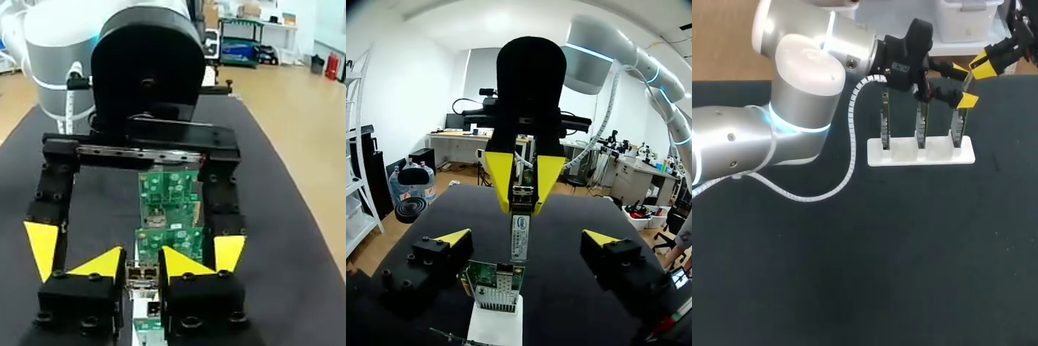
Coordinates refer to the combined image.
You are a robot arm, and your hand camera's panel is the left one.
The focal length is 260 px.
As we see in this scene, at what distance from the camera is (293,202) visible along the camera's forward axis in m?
0.43

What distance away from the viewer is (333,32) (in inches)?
135.59

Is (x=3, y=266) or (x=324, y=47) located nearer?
(x=3, y=266)

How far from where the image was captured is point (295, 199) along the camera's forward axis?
440mm

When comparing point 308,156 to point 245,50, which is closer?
point 308,156

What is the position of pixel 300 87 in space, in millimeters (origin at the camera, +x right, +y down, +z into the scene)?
(1719, -1103, 3044)

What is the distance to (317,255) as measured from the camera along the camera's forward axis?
1.120ft

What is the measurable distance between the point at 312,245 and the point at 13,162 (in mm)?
616

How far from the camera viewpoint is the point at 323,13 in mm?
3500

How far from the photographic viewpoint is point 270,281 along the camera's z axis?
1.037ft

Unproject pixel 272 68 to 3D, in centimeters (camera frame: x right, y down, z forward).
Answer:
(161.5, -162.8, 366.5)

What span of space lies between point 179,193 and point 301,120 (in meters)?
2.42

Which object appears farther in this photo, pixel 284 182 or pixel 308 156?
pixel 308 156

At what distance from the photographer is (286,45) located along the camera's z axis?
3991 mm

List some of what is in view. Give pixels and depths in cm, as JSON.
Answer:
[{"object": "module", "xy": [141, 280], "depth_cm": 11.4}]

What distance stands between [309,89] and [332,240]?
8.351ft

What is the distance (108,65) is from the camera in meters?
0.13

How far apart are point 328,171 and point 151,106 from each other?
1944 millimetres
